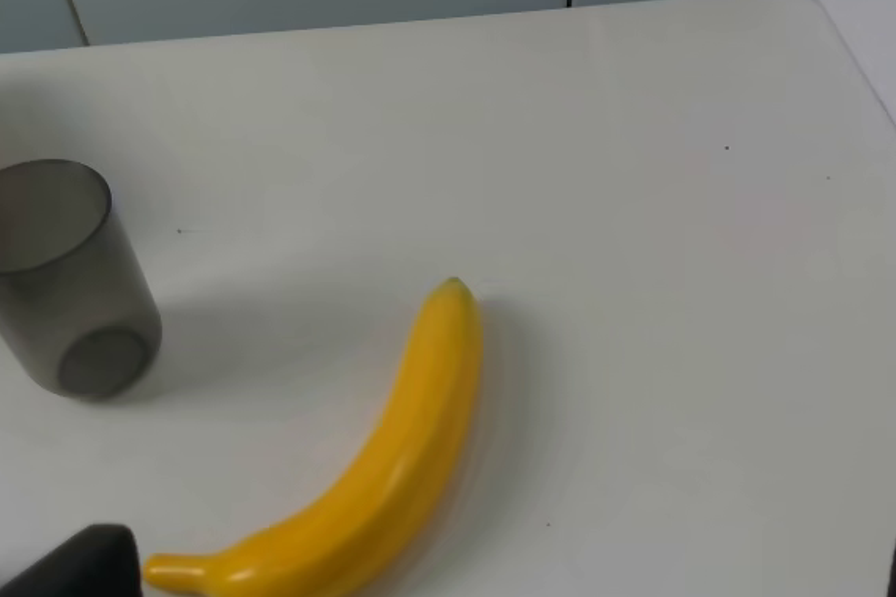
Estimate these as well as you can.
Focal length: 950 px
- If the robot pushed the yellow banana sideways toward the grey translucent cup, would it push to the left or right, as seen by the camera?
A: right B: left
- B
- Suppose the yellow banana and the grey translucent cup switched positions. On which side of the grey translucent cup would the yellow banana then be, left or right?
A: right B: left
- B
